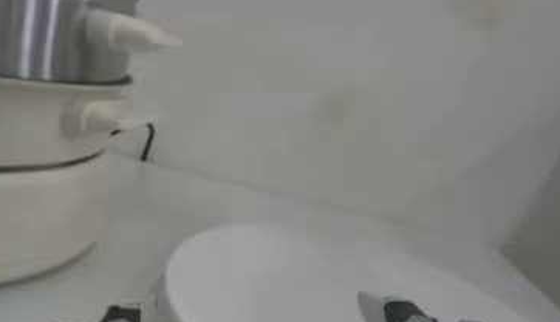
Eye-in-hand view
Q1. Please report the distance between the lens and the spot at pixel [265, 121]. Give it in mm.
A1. 739 millimetres

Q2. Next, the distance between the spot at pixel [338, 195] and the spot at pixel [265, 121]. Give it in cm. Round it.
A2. 15 centimetres

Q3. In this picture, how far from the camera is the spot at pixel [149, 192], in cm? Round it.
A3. 61 centimetres

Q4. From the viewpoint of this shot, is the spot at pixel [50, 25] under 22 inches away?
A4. yes

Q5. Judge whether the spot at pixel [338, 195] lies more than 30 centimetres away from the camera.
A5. yes

